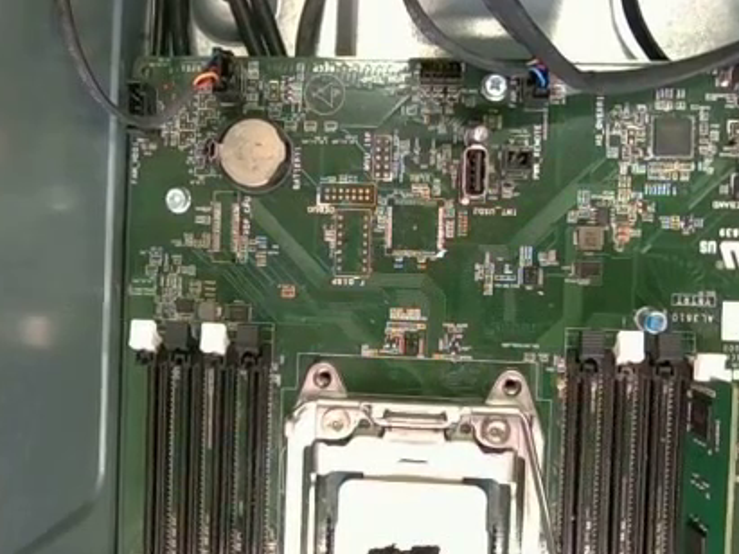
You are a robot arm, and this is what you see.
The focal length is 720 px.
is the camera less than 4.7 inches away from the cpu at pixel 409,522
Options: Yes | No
No
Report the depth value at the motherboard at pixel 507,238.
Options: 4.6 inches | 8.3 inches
8.3 inches
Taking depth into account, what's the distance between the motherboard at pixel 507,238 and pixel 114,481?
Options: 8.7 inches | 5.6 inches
5.6 inches
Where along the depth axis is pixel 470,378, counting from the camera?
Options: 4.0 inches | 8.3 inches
8.3 inches
